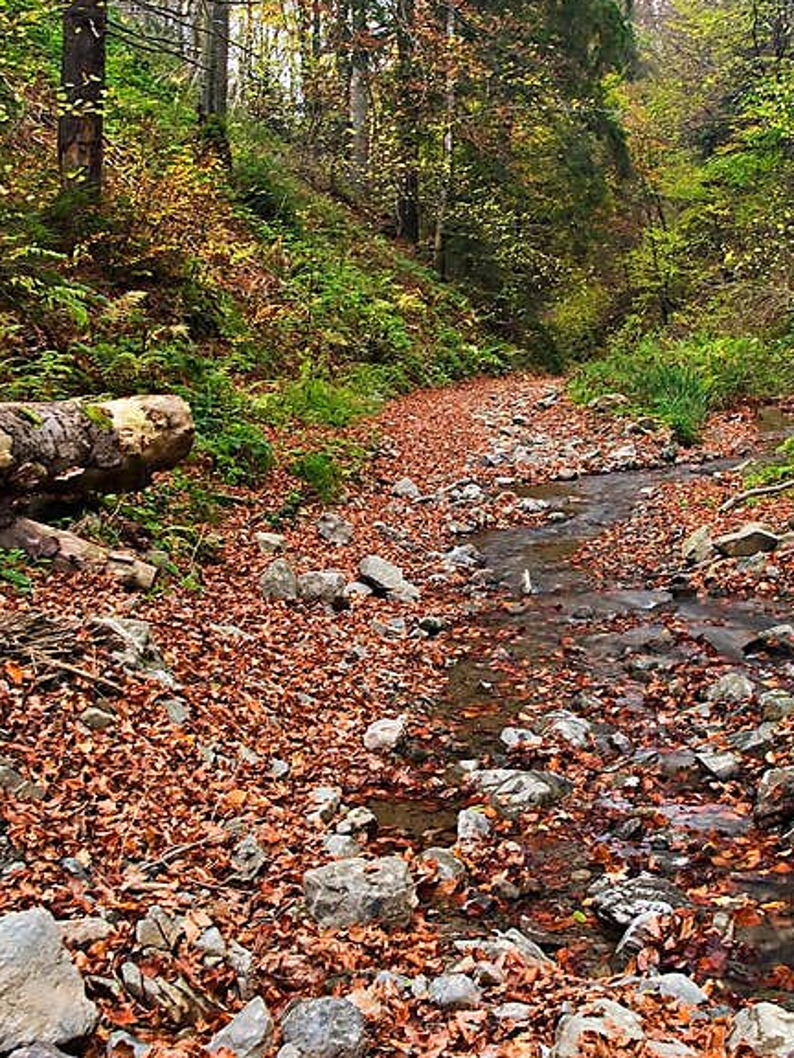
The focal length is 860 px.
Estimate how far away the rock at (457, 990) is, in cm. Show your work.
Edge pixels: (427, 992), (481, 992)
Physical span ≈ 20.3 cm
Span in pixels = 481 - 427 = 54 px
Distance = focal length × physical span / span in pixels = 860 × 20.3 / 54 = 323.3 cm
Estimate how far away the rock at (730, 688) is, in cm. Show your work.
Edge pixels: (706, 691), (755, 691)
Physical span ≈ 35.3 cm
Span in pixels = 755 - 706 = 49 px
Distance = focal length × physical span / span in pixels = 860 × 35.3 / 49 = 619.6 cm
